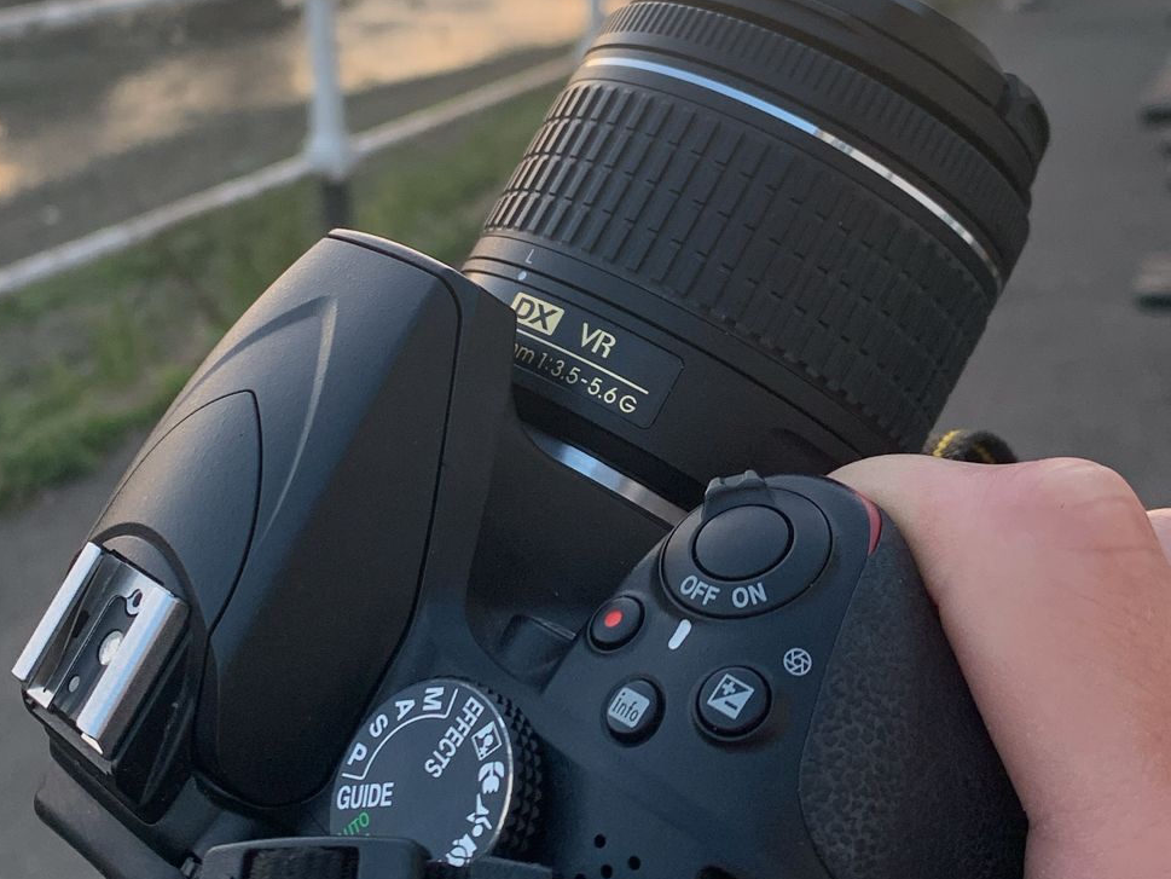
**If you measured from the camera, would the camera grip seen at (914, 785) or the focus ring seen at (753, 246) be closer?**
camera grip

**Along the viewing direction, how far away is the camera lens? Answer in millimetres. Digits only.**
369

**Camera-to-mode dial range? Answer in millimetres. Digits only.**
319

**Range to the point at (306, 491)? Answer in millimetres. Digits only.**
331

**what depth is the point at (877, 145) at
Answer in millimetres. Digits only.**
374

